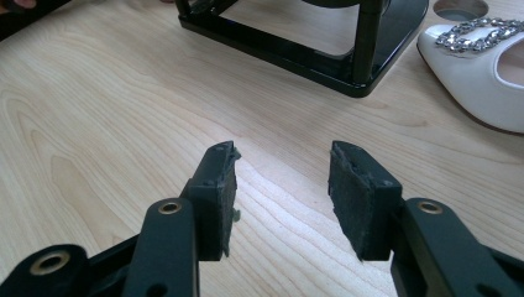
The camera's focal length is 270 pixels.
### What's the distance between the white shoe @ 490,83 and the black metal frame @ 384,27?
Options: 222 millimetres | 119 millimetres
119 millimetres

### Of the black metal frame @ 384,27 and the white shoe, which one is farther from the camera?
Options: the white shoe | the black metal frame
the black metal frame

